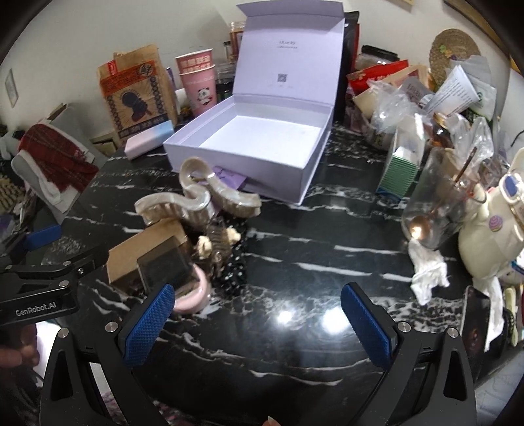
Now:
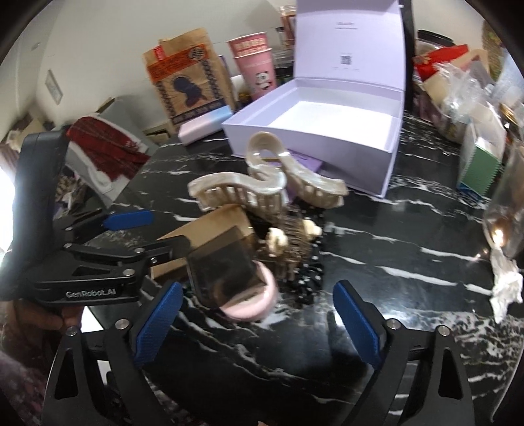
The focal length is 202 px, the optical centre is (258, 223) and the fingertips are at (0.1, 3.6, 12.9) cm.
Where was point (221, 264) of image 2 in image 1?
[163, 267]
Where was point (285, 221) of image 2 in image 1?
[211, 230]
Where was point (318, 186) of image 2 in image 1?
[236, 201]
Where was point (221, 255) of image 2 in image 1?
[163, 260]
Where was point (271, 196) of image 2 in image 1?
[199, 211]
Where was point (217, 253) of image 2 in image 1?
[160, 258]
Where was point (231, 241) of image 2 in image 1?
[170, 247]
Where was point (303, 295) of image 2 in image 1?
[229, 288]
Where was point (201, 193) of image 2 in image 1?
[144, 210]
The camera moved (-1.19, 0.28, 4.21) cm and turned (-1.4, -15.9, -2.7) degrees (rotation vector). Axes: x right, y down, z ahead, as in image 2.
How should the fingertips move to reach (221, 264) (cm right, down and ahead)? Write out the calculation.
Same point in image 1: (163, 267)
Lens distortion: too large to triangulate
Depth ≈ 13.7 cm
Right of the camera = (x - centre x) * depth / focal length = (221 - 258) * 13.7 / 202 = -2.5 cm
Down from the camera = (y - centre y) * depth / focal length = (264 - 223) * 13.7 / 202 = 2.8 cm
Offset = (right, down, depth) - fingertips = (-2.5, 2.8, 13.7) - (0.1, 3.6, 12.9) = (-2.6, -0.8, 0.8) cm
Between the fingers? maybe
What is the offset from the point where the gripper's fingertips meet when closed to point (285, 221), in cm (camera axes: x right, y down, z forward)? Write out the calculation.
Same point in image 1: (211, 230)
Lens distortion: too large to triangulate
Depth ≈ 15.3 cm
Right of the camera = (x - centre x) * depth / focal length = (285 - 258) * 15.3 / 202 = 2.0 cm
Down from the camera = (y - centre y) * depth / focal length = (221 - 223) * 15.3 / 202 = -0.2 cm
Offset = (right, down, depth) - fingertips = (2.0, -0.2, 15.3) - (0.1, 3.6, 12.9) = (1.9, -3.8, 2.4) cm
Between the fingers? no
